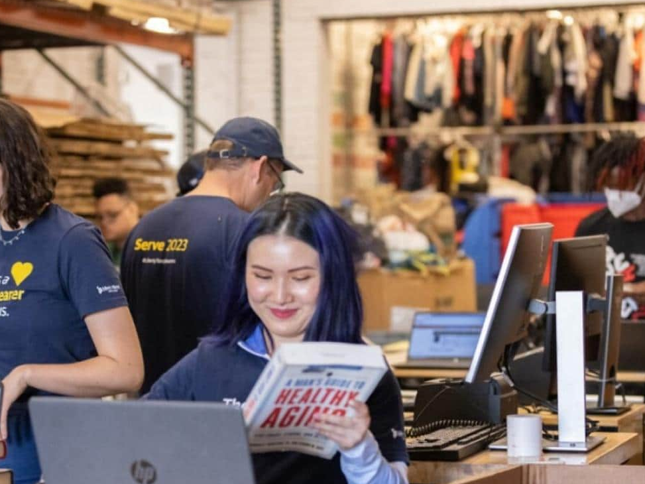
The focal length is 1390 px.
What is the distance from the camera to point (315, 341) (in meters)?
2.60

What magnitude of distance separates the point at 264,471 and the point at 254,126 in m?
2.04

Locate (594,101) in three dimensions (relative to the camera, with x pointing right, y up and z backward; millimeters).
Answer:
(2094, 1078, -10817)

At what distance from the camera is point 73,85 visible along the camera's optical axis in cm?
780

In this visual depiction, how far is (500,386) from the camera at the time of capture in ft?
12.3

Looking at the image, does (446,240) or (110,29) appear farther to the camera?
(446,240)

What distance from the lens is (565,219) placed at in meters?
9.64

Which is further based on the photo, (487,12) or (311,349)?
(487,12)

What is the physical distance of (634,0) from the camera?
29.1 feet

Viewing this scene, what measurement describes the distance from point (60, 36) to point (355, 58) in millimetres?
4807

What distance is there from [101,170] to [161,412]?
4852mm

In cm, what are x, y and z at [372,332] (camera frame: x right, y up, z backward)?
(26, -47, -718)

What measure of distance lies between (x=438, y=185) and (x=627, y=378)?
6.47 metres

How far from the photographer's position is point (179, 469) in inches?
83.5

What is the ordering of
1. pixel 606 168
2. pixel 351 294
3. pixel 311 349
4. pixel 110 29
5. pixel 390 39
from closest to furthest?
pixel 311 349, pixel 351 294, pixel 606 168, pixel 110 29, pixel 390 39

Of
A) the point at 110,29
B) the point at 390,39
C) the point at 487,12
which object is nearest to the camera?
the point at 110,29

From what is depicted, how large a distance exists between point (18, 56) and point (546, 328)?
16.1 feet

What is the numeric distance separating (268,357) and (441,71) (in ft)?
28.5

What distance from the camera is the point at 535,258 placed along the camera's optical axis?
3.60 metres

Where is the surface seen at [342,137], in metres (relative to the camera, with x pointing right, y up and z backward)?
(0.15, 0.81, -10.84)

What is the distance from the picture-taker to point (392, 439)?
103 inches

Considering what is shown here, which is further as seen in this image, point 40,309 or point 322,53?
point 322,53

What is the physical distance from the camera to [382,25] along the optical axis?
11818 mm
